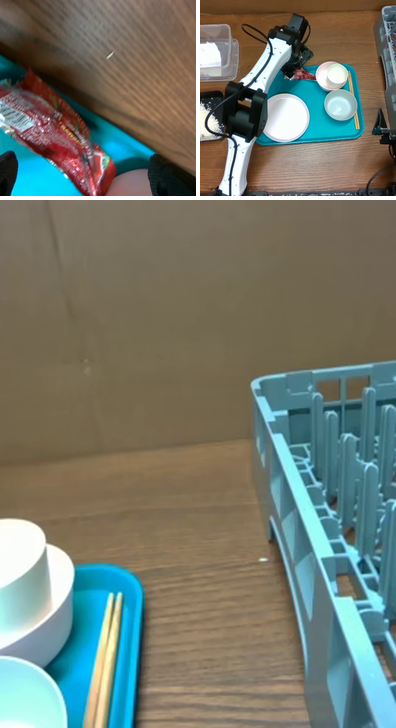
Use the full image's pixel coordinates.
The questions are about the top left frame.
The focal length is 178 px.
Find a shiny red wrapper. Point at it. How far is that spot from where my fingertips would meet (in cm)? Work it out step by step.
Where the fingertips would meet: at (82, 161), depth ≈ 9.5 cm
Shiny red wrapper: at (45, 135), depth ≈ 11.1 cm
Ahead = object depth - fingertip depth = 11.1 - 9.5 = 1.6 cm
Right of the fingertips ≈ -2.3 cm
Down from the fingertips ≈ -1.0 cm
Distance = sqrt(ahead^2 + right^2 + down^2) = sqrt(1.6^2 + (-2.3)^2 + (-1.0)^2) = 3.0 cm
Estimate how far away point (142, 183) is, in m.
0.157
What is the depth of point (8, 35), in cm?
11.0
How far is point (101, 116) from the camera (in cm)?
15.1
